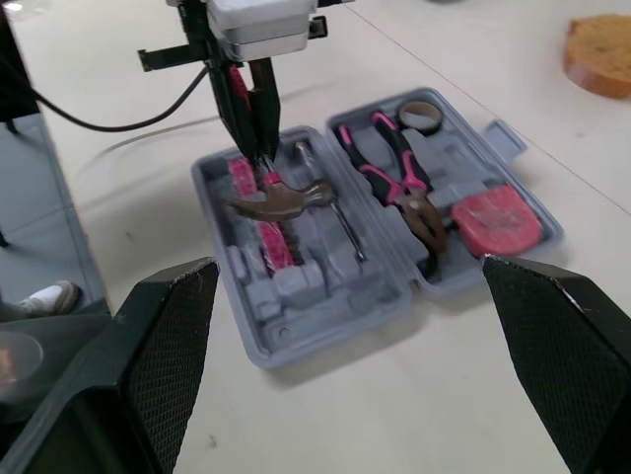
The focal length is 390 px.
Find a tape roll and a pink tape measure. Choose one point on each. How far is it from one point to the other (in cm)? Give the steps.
Tape roll: pixel (420, 125), depth ≈ 36.4 cm
Pink tape measure: pixel (497, 222), depth ≈ 29.0 cm
Gap in the image plane ≈ 10.2 cm
Depth gap = 36.4 − 29.0 = 7.4 cm
Total distance = √(gap in the image plane² + depth gap²) = √(10.2² + 7.4²) = 12.6 cm
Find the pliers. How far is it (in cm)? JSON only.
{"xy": [410, 202], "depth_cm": 31.2}
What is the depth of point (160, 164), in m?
0.379
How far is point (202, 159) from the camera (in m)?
0.348
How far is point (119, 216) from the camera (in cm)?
35.0
